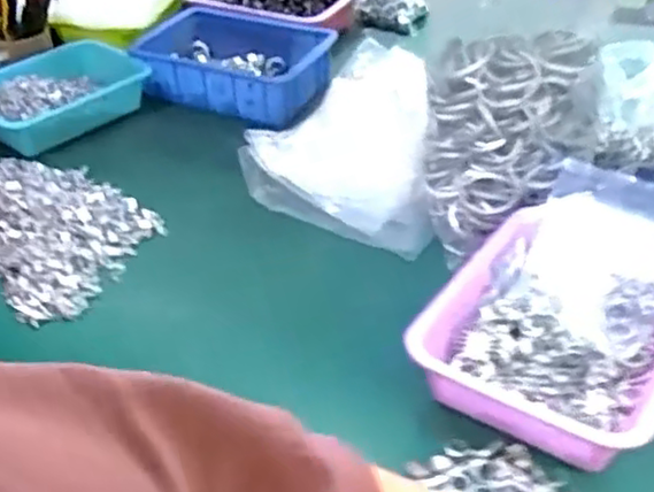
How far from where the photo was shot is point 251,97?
3.961ft

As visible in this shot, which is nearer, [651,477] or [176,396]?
[176,396]

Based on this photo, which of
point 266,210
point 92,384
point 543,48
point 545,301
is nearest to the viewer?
point 92,384

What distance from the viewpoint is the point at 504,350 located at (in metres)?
0.79

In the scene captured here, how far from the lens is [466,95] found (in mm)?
908

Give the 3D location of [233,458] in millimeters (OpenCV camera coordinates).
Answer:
(-39, 89, 332)

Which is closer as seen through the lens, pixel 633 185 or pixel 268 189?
pixel 633 185

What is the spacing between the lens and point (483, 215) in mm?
954

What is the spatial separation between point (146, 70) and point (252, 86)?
0.524 feet

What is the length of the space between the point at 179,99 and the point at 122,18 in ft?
1.32

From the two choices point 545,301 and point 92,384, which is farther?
point 545,301

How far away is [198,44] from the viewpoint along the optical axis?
1.35 m

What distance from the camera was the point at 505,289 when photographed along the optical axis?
0.85 metres

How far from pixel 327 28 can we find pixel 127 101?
0.35 meters

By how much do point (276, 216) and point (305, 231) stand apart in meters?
0.04

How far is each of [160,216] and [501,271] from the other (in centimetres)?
44.1

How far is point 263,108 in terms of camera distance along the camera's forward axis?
1.22m

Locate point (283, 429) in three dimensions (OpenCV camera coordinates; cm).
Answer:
(-1.9, 7.9, 34.4)

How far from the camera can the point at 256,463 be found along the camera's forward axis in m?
0.34

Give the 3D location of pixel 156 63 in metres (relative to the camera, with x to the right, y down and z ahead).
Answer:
(-0.254, -0.272, 1.188)

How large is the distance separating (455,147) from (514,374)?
0.973ft

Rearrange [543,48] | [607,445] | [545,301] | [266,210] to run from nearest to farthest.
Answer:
[607,445] → [545,301] → [543,48] → [266,210]

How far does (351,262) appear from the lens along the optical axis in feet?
3.25
